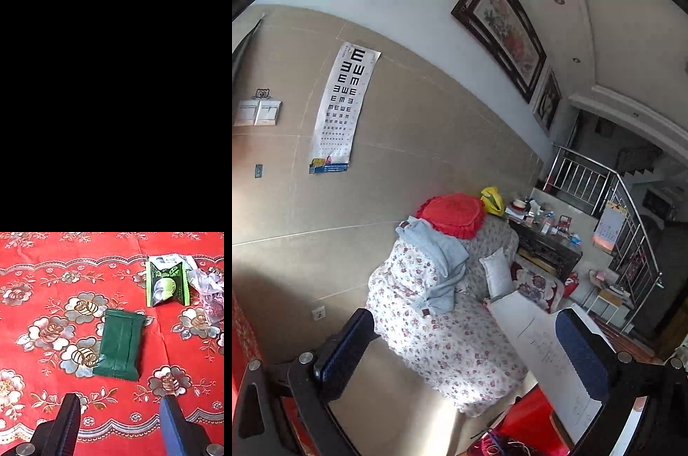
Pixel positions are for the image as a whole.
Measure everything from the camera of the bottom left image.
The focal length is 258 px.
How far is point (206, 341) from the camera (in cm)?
32.8
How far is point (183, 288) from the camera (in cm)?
35.0
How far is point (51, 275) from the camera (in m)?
0.384
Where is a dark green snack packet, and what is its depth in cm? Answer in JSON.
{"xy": [121, 345], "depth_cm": 31.1}
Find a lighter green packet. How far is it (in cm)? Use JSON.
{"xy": [167, 282], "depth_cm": 33.3}
